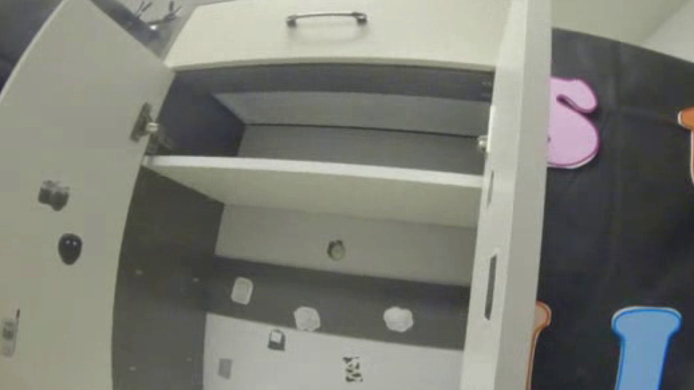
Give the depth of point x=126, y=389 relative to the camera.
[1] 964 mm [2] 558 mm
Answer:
2
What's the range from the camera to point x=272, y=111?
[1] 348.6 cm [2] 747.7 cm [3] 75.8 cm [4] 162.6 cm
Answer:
3
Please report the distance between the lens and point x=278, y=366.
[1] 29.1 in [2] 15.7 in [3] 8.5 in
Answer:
1
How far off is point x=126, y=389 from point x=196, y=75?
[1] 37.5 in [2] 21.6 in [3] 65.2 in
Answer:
2
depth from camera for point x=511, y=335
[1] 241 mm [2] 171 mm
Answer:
2
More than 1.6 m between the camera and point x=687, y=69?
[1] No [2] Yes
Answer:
1
